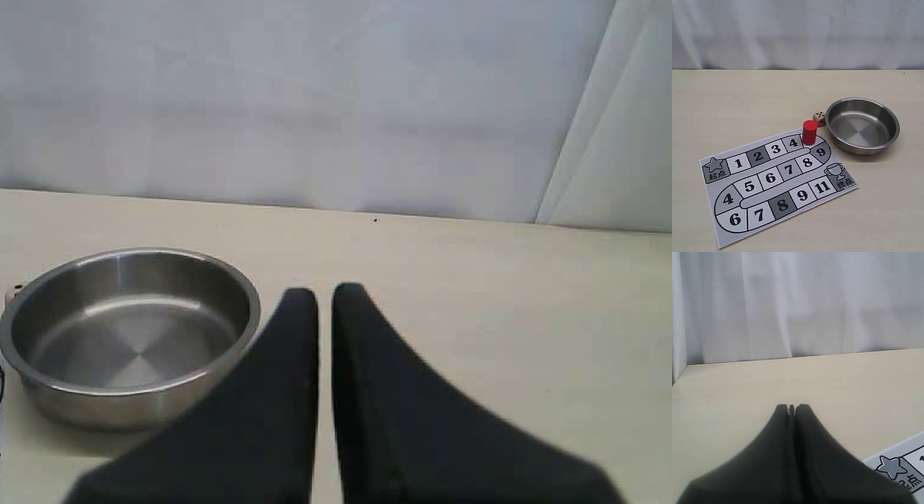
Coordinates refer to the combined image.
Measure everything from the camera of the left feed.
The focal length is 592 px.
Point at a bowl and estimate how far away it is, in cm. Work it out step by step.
Pixel: (96, 401)
Edge pixels: (3, 355), (259, 322)
Size in the image = sqrt((259 - 3)^2 + (355 - 322)^2) = 258 px
Actual size ≈ 16.7 cm
Depth = focal length * actual size / size in the image = 592 * 16.7 / 258 = 38.3 cm
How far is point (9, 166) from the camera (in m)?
0.692
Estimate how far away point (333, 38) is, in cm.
62.3
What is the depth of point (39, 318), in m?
0.451
